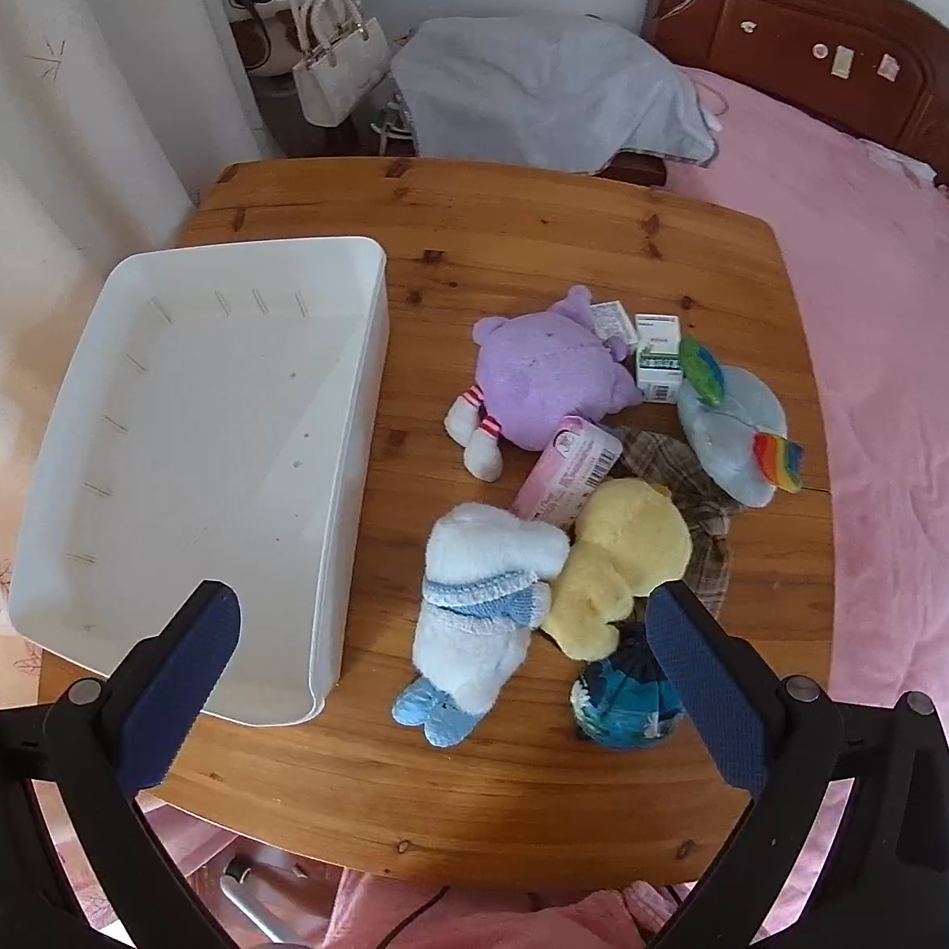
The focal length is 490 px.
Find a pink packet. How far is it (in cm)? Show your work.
Location: (580, 453)
Edge pixels: (538, 459), (591, 492)
Apparent span = √((591 - 538)² + (492 - 459)²) = 62 px
True span ≈ 3.9 cm
Depth = focal length · true span / apparent span = 490 · 3.9 / 62 = 30.8 cm
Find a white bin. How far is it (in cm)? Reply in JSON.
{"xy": [207, 442], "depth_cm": 35.7}
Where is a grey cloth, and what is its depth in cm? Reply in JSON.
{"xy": [558, 92], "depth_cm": 62.6}
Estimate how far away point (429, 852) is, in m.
0.243
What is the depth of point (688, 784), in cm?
24.5
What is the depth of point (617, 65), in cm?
58.5
